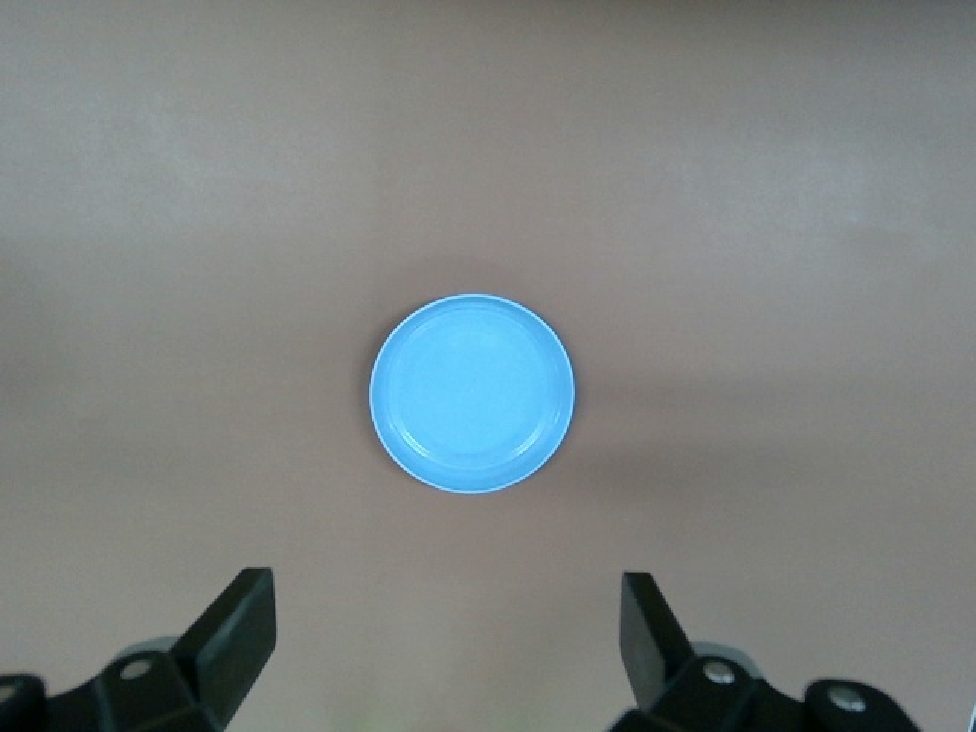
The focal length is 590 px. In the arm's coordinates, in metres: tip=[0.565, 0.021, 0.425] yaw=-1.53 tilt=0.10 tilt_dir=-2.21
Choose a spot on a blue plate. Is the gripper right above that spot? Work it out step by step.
Blue plate: at (475, 392)
Going straight down, the gripper lands at: (443, 354)
Error right in the image ≈ 0.030 m
Error up in the image ≈ -0.039 m
Image right, in the arm's axes = (cos(yaw), sin(yaw)) = (cos(-1.53), sin(-1.53)) = (0.041, -0.999)
Image up, in the arm's axes = (-sin(yaw), cos(yaw)) = (0.999, 0.041)
Move = error right × image right + error up × image up = 0.030 × (0.041, -0.999) + (-0.039) × (0.999, 0.041) = (-0.038, -0.032) m
New position = tip + move = (0.565, 0.021) + (-0.038, -0.032) = (0.527, -0.011) m
Length of the move = √((-0.038)² + (-0.032)²) = 0.050 m
Lined up (within 0.02 m)? 0.050 ≥ 0.02, so no
